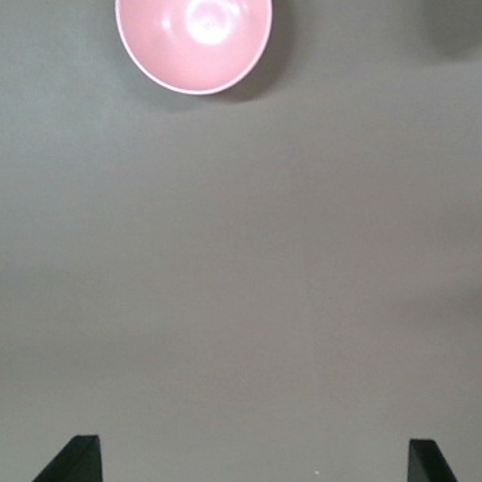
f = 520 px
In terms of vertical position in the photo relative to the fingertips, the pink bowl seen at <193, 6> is further up.
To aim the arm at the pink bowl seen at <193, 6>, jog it 79 millimeters to the left and 257 millimeters up.
